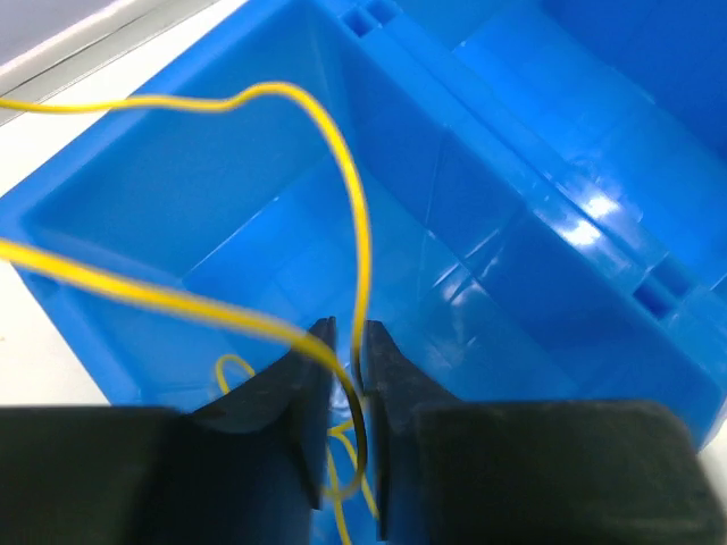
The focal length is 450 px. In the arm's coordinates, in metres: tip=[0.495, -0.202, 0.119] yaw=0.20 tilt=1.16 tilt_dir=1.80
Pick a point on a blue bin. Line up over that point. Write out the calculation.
Blue bin: at (528, 283)
Spot straight below the gripper: (369, 355)
Offset right in the picture ≈ 0.072 m
Offset up in the picture ≈ 0.023 m
Picture right, in the arm's axes = (cos(yaw), sin(yaw)) = (cos(0.20), sin(0.20)) = (0.980, 0.199)
Picture up, in the arm's axes = (-sin(yaw), cos(yaw)) = (-0.199, 0.980)
Move = offset right × picture right + offset up × picture up = 0.072 × (0.980, 0.199) + 0.023 × (-0.199, 0.980) = (0.066, 0.037) m
New position = tip + move = (0.495, -0.202) + (0.066, 0.037) = (0.561, -0.165) m
Length of the move = √(0.066² + 0.037²) = 0.076 m
Lined up already (within 0.02 m)? 0.076 ≥ 0.02, so no
